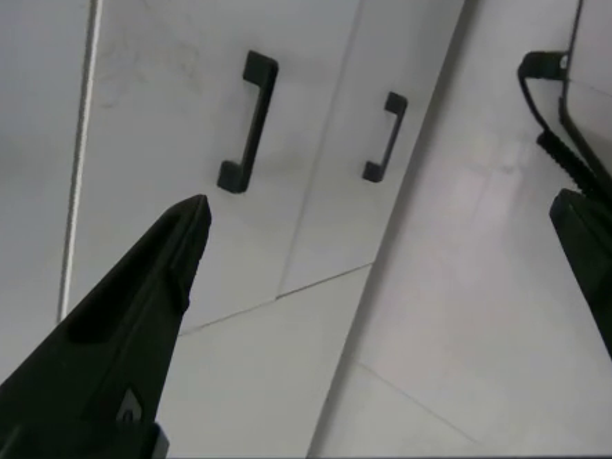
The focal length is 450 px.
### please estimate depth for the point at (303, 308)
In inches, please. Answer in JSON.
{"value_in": 19.2}

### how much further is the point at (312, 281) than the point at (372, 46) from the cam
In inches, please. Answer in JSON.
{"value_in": 3.1}

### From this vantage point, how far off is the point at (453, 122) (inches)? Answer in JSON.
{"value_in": 25.6}

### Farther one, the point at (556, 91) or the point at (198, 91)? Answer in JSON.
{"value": "point at (556, 91)"}

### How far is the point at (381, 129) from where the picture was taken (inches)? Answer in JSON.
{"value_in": 18.3}

